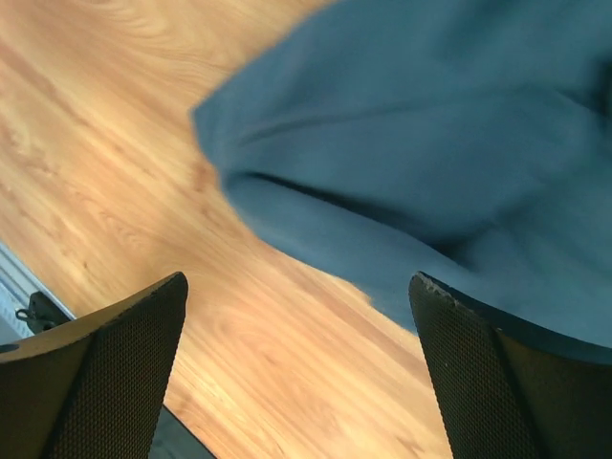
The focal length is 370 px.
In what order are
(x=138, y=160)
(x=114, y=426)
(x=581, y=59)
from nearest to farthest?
(x=114, y=426), (x=581, y=59), (x=138, y=160)

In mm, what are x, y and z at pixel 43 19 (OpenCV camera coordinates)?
(-252, -204, 358)

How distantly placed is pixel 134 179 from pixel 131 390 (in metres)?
0.301

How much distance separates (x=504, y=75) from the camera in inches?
5.89

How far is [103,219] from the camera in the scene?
39.8 cm

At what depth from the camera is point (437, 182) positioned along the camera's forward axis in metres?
0.171

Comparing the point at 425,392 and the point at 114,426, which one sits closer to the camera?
the point at 114,426

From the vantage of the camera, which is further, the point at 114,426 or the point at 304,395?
the point at 304,395

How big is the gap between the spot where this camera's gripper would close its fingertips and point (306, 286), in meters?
0.155

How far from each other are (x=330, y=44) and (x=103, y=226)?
1.065 feet

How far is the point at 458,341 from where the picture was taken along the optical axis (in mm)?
103

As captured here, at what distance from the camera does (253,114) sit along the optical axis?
21.3 cm

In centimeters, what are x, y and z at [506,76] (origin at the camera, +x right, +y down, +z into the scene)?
(8.3, -6.2, 14.9)

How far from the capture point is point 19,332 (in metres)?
0.550

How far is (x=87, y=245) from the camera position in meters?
0.424

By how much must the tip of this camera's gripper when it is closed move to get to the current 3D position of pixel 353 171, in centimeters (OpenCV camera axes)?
(2.7, -4.8, 3.5)

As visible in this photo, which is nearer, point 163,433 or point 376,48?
point 376,48

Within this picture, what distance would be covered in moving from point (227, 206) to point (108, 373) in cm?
23.7

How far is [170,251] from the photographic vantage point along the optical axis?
36.4 cm

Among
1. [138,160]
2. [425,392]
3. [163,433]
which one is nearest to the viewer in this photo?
[425,392]

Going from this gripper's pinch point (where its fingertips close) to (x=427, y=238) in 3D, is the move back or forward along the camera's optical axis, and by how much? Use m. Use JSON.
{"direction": "forward", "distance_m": 0.032}

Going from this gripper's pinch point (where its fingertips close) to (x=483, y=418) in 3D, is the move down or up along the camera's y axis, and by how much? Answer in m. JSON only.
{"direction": "down", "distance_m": 0.026}

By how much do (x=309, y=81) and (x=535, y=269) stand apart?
6.59 inches

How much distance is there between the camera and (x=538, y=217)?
0.208 m

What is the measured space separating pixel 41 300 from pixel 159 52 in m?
0.382

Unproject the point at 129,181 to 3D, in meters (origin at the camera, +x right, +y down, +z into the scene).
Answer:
(-0.170, -0.046, 0.364)

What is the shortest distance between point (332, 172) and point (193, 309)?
9.69 inches
